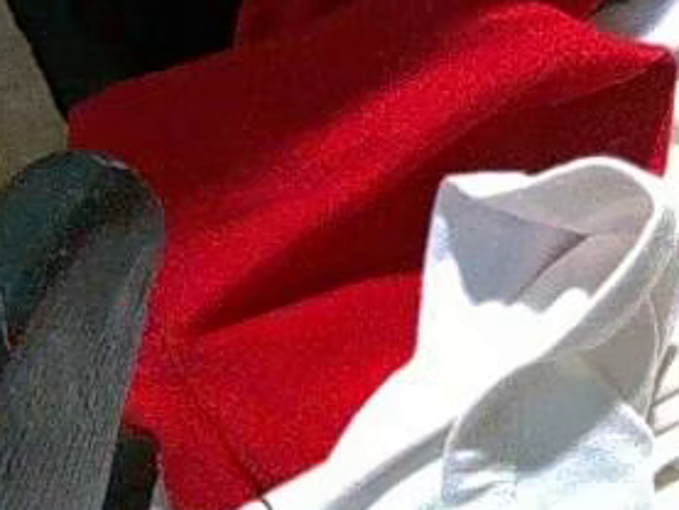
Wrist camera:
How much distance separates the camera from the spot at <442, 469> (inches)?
8.0 in
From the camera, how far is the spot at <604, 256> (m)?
0.199 m
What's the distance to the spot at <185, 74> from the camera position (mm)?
243 mm
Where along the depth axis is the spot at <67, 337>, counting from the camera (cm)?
7.9 cm
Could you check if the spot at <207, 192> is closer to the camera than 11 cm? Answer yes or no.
no
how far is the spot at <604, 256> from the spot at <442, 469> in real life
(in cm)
5.4 cm
